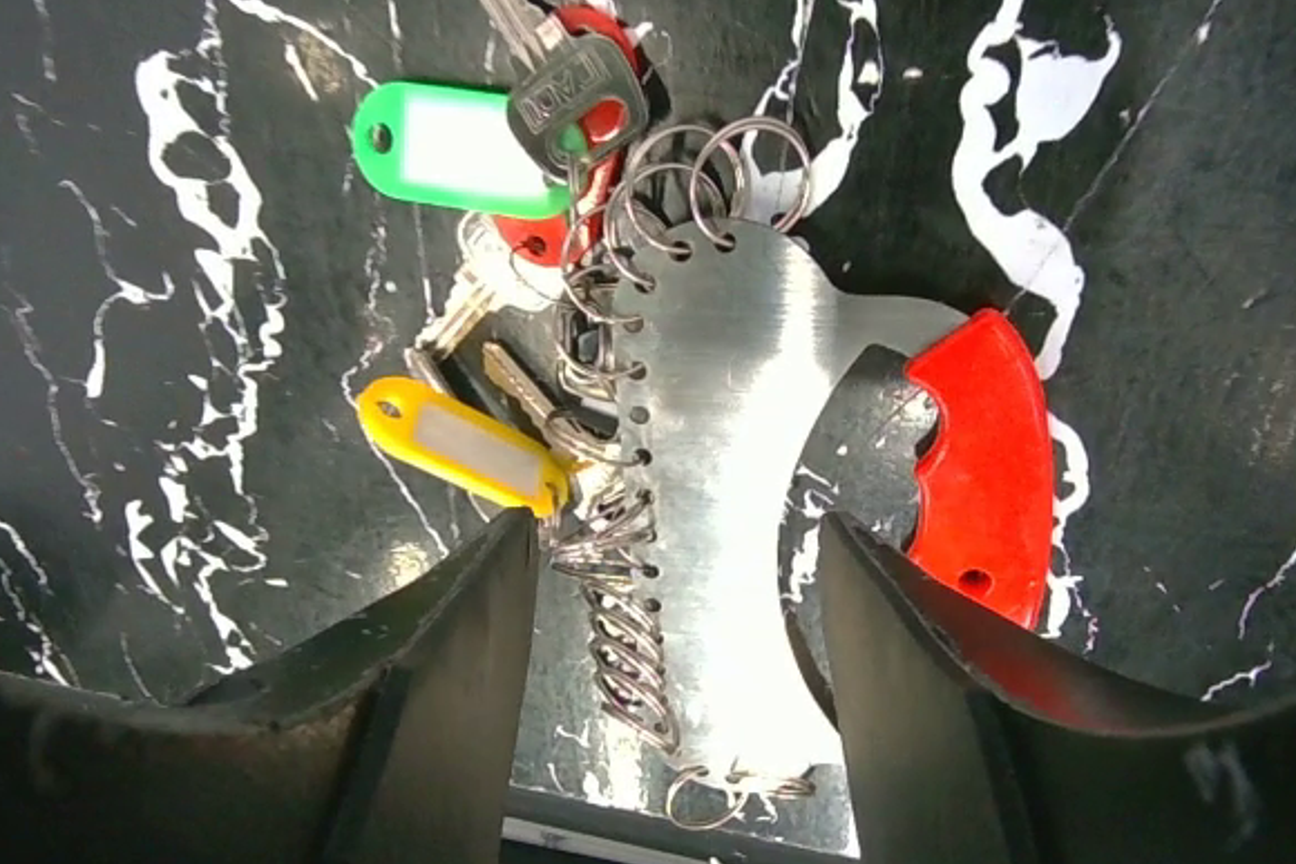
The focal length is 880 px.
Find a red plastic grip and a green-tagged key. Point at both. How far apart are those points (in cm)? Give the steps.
Red plastic grip: pixel (986, 472), depth: about 17.2 cm
Green-tagged key: pixel (436, 144), depth: about 16.7 cm
Difference across the image: about 12.4 cm
Depth difference = 17.2 - 16.7 = 0.5 cm
Total distance = sqrt(difference across the image^2 + depth difference^2) = sqrt(12.4^2 + 0.5^2) = 12.4 cm
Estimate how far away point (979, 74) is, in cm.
14.6
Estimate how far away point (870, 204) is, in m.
0.16
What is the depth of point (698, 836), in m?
0.26
